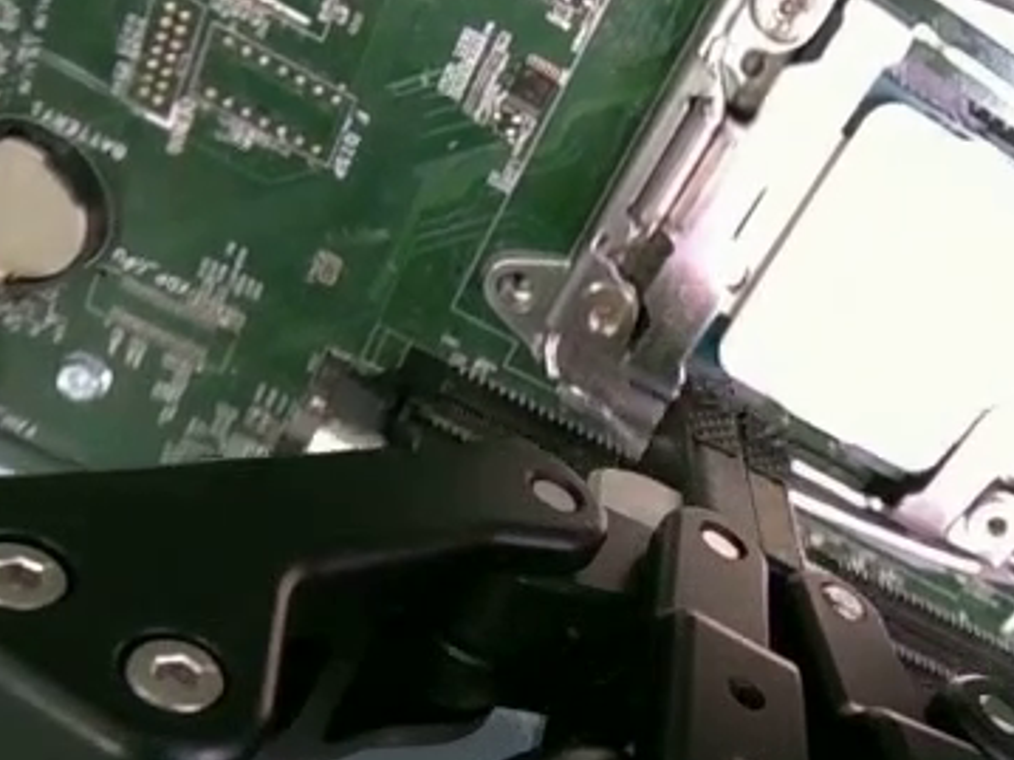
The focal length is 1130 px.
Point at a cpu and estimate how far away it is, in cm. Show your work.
Location: (925, 269)
Edges: (830, 434), (1008, 158)
Size in pixels = √((1008 - 830)² + (434 - 158)²) = 328 px
True size ≈ 4.4 cm
Depth = focal length · true size / size in pixels = 1130 · 4.4 / 328 = 15.2 cm
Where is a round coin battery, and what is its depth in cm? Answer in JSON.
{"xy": [21, 210], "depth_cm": 15.3}
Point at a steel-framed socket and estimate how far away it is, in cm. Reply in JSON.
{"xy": [659, 210], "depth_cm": 15.0}
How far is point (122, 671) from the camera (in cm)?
7.0
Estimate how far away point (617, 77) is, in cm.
14.7
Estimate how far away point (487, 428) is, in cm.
17.1
